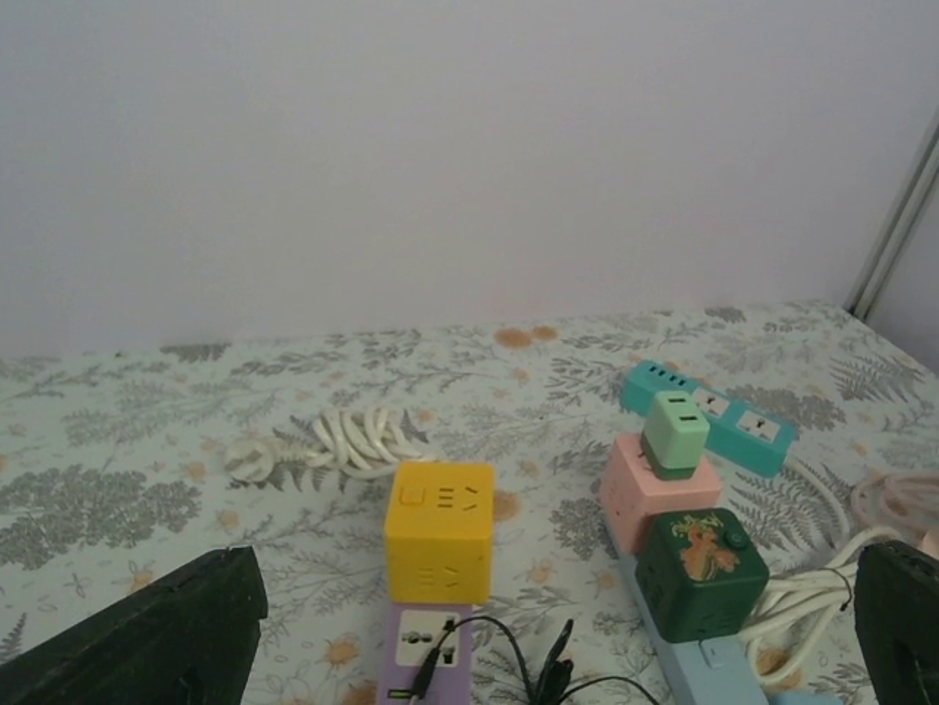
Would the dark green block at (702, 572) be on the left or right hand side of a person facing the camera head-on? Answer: left
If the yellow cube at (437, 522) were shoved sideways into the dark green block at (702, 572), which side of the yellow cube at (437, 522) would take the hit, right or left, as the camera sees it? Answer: right
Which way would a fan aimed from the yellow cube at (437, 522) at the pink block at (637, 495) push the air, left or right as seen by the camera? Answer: right
